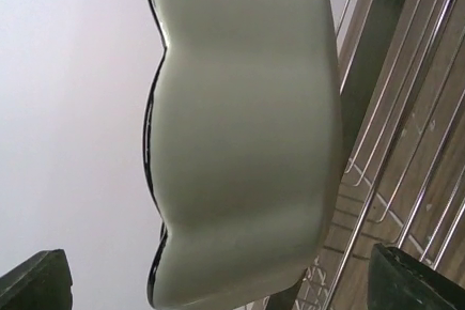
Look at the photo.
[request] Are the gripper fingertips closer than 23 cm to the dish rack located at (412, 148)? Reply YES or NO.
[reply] NO
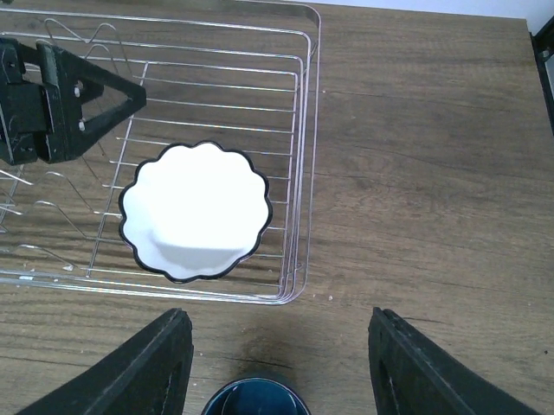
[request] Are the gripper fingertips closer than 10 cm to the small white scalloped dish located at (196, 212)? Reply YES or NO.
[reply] NO
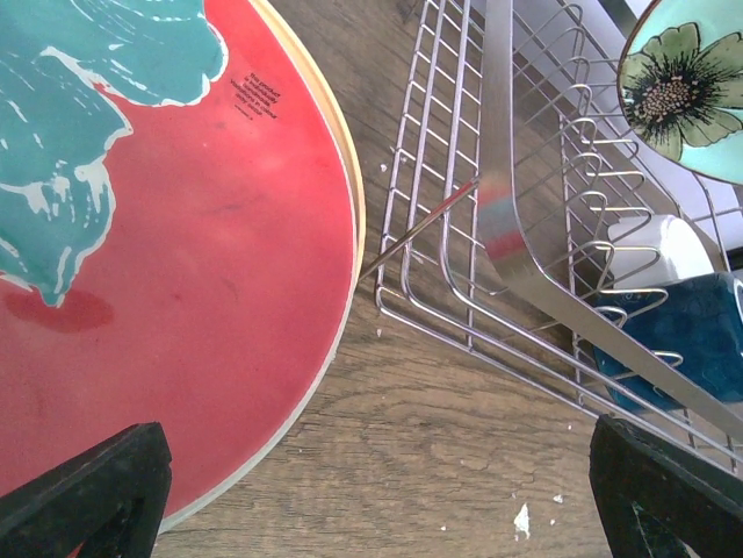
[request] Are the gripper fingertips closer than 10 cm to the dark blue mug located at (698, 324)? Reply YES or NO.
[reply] NO
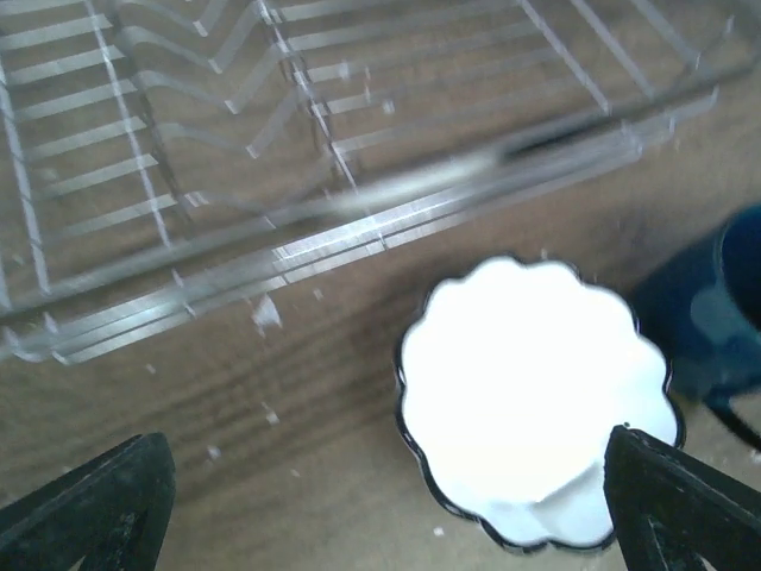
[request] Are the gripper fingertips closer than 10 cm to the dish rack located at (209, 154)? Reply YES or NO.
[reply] NO
